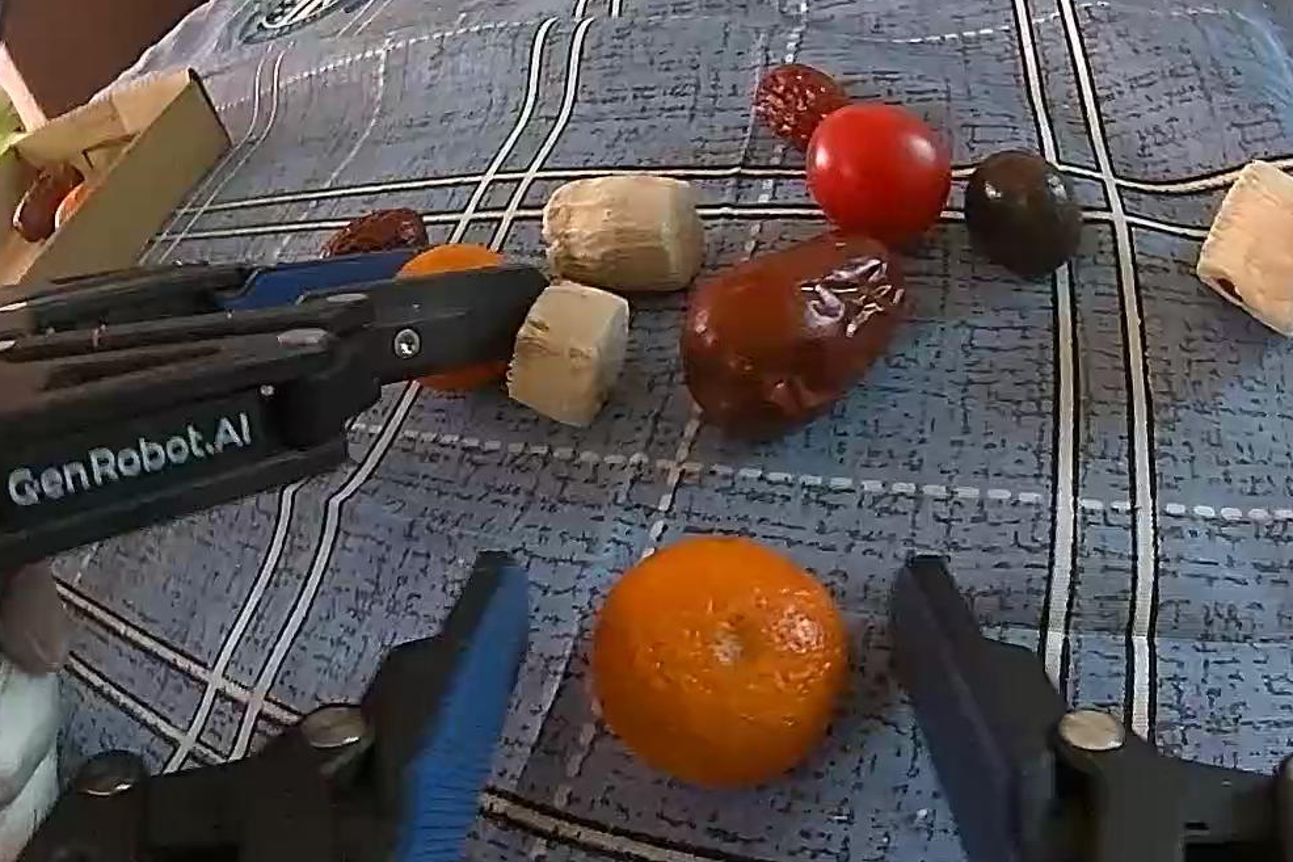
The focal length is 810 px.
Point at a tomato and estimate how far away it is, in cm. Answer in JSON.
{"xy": [874, 163], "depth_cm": 16.0}
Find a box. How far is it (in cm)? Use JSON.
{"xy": [144, 139], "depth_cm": 25.4}
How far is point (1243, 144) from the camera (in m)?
0.162
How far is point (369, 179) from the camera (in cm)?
24.7
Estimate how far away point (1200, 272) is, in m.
0.142
